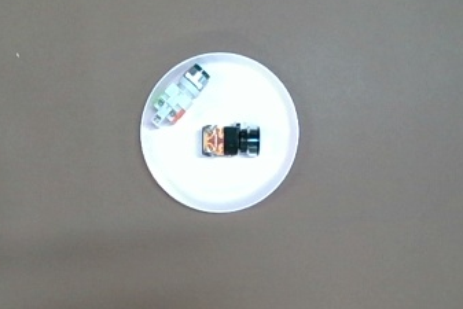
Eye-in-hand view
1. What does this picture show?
It shows a round, shallow dish on a plain surface, with two small component-like objects inside it.
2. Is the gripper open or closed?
The gripper can't be seen in this photo, so there's no way to tell.
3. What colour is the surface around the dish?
The surface is a greyish brown.
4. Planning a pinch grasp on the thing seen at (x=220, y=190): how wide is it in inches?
7.3
